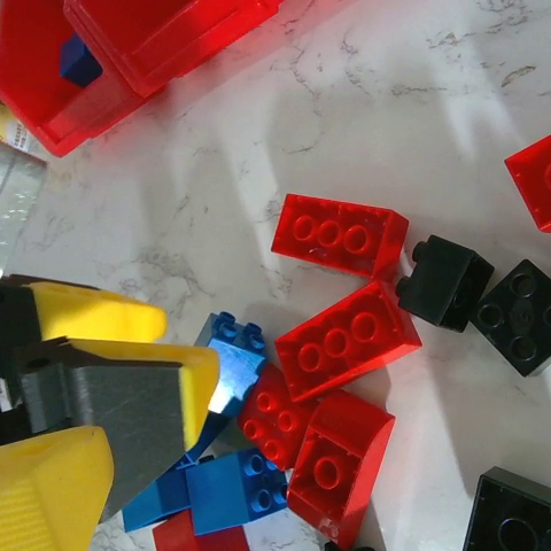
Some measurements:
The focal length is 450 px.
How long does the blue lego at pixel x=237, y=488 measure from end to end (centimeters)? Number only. 4.8
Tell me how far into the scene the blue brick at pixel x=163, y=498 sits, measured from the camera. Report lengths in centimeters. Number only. 21.8
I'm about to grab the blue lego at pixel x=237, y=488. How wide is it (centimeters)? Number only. 3.0
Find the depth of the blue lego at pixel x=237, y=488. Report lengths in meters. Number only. 0.210
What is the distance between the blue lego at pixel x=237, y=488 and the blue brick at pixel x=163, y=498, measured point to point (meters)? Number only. 0.039
